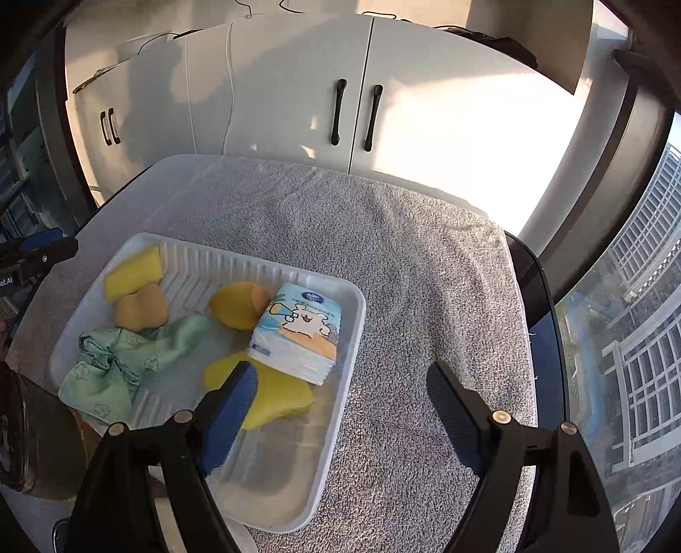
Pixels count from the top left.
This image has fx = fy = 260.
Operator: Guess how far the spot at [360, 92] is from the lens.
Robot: It's about 34.1 cm away.
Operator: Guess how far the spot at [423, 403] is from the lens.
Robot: It's about 19.1 cm away.
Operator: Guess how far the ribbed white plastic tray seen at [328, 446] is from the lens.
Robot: It's about 13.9 cm away.
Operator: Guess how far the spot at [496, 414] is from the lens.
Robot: It's about 6.9 cm away.
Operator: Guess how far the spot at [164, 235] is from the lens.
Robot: It's about 27.3 cm away.
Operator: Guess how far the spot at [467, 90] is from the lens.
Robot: It's about 28.7 cm away.
